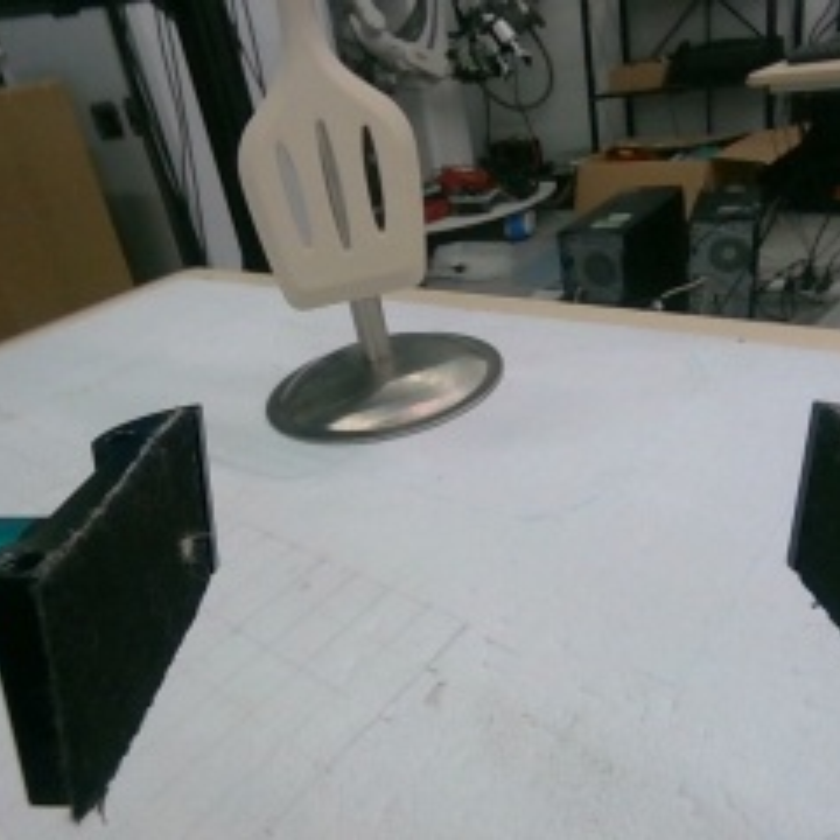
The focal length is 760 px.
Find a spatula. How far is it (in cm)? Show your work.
Location: (327, 152)
Edge pixels: (346, 67), (390, 436)
Size in the image = √((390 − 346)² + (436 − 67)²) = 372 px
Real size ≈ 19.0 cm
Depth = focal length × real size / size in the image = 760 × 19.0 / 372 = 38.8 cm
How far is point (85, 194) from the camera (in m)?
1.961
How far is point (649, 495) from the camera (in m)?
0.324
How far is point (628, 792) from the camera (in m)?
0.207
